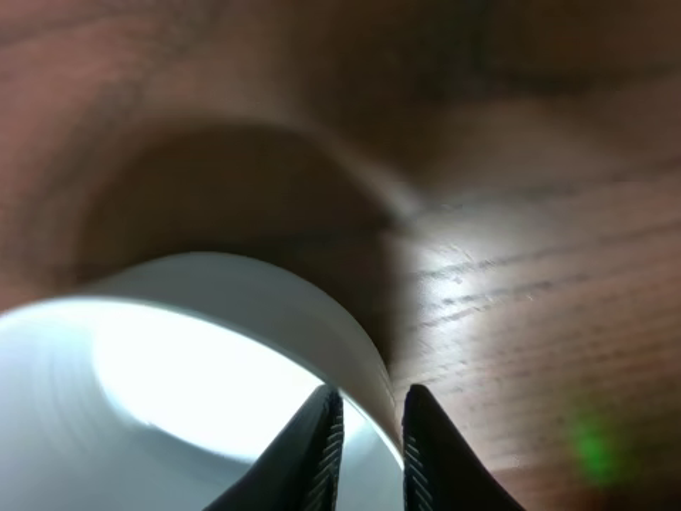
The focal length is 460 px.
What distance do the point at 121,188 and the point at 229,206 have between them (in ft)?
0.100

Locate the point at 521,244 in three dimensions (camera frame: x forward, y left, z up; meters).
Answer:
(0.118, -0.048, 0.003)

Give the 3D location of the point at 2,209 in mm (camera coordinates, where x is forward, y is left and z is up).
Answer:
(139, 98, 13)

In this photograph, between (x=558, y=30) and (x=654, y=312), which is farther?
(x=654, y=312)

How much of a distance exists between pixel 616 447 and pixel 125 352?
155 millimetres

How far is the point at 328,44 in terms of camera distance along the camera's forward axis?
0.345ft

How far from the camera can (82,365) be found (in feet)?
0.448

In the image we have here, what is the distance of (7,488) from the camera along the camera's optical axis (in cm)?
12.0

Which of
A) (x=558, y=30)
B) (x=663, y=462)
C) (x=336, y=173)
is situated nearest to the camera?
(x=558, y=30)

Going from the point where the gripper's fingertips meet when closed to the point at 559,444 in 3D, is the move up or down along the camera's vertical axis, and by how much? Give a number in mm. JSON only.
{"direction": "down", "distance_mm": 27}

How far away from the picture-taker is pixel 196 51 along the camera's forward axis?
0.111 meters

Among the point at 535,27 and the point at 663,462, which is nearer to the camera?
the point at 535,27

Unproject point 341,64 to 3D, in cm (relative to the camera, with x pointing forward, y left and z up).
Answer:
(10.6, 0.0, 4.4)

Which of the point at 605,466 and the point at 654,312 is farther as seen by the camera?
the point at 605,466

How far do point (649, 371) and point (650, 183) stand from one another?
5.7cm

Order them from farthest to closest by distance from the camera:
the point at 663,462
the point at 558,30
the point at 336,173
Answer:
the point at 663,462 > the point at 336,173 > the point at 558,30

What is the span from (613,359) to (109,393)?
5.93 inches

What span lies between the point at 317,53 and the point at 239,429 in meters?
0.112

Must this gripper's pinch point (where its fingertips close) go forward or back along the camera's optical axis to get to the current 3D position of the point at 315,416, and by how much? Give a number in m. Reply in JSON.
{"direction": "back", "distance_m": 0.018}

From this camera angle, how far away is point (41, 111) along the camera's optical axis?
123 millimetres

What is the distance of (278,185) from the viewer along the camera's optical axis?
0.122m

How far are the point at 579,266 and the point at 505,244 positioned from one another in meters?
0.021

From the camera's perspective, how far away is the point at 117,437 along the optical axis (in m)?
0.143

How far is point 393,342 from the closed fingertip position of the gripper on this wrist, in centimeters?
4.5

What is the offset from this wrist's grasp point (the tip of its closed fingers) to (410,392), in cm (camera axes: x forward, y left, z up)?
(-0.7, -0.8, 0.8)

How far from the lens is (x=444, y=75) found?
0.104 meters

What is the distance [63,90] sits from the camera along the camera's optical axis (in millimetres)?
120
